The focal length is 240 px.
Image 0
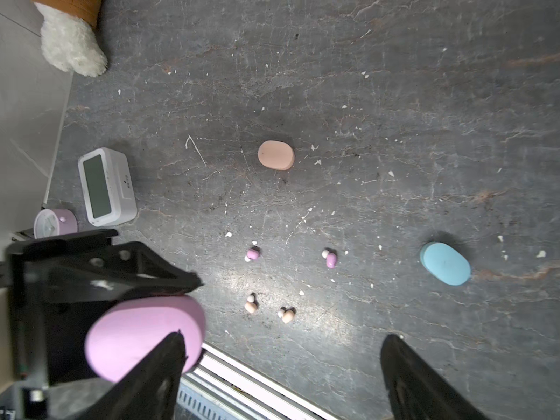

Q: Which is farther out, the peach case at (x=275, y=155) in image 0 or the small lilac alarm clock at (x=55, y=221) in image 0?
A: the small lilac alarm clock
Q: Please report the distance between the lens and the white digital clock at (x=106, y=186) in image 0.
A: 17.8 inches
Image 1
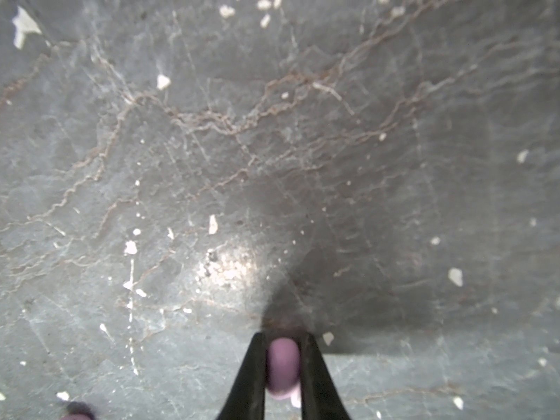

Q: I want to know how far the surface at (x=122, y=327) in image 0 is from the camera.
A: 5.0 inches
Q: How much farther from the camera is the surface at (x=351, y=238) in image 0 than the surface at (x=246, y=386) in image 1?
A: 11.8 inches
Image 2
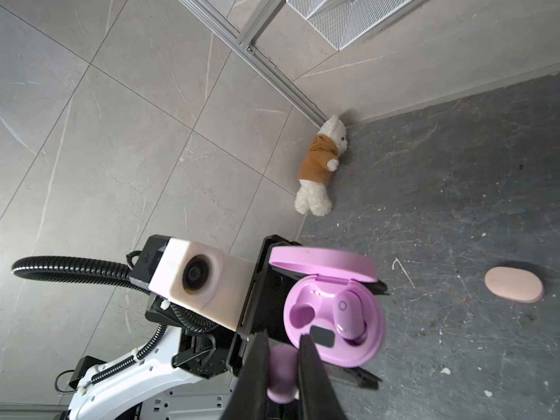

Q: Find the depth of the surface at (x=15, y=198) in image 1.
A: 3.8 inches
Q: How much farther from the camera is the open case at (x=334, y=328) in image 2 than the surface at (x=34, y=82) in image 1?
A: 1.6 inches
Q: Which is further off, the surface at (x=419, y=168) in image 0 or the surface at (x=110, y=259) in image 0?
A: the surface at (x=419, y=168) in image 0
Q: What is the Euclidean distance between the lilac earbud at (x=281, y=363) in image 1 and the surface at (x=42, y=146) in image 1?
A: 4.5 inches
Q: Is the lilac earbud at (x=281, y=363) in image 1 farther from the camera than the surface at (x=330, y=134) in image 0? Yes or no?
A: no
